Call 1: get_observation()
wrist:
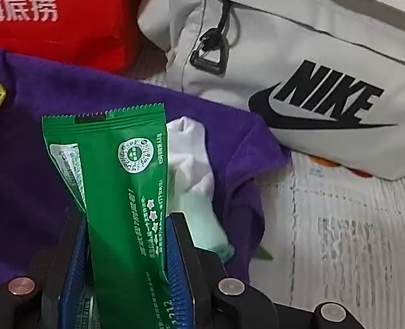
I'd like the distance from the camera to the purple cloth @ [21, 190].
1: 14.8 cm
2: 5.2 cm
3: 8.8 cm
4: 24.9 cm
4
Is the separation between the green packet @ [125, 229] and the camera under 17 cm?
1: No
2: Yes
2
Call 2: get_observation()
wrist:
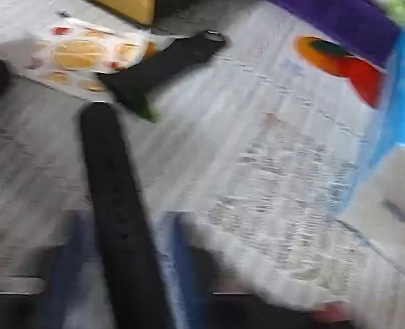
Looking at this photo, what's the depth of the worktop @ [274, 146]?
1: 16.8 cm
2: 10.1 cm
1
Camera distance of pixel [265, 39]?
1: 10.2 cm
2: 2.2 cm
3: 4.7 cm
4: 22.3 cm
4
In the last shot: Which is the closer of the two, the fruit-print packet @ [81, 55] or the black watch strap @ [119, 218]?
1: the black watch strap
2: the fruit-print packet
1
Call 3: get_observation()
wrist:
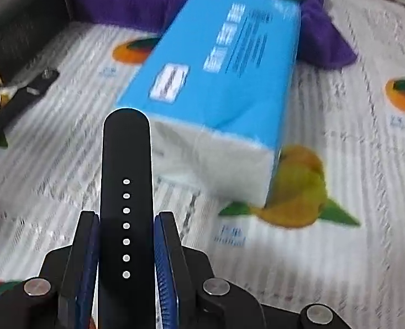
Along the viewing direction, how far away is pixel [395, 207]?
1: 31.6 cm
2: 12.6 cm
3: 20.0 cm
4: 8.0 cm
3
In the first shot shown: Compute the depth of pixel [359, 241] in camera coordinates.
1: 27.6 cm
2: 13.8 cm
1
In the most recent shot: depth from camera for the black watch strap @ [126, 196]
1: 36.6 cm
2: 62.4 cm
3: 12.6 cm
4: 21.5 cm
3
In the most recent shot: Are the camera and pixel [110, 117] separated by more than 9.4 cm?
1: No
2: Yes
2
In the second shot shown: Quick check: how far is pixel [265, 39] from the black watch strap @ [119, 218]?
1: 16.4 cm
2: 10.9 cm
1
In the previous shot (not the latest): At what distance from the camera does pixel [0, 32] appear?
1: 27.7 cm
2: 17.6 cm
2
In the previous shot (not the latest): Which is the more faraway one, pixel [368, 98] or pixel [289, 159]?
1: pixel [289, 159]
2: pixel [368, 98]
2
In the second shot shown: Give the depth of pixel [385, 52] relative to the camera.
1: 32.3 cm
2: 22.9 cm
2
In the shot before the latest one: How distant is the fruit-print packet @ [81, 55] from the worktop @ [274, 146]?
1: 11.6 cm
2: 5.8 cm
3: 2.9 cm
1
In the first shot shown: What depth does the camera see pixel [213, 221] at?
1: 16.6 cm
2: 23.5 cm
2
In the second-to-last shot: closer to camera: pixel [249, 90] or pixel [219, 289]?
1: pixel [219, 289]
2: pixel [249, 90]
1
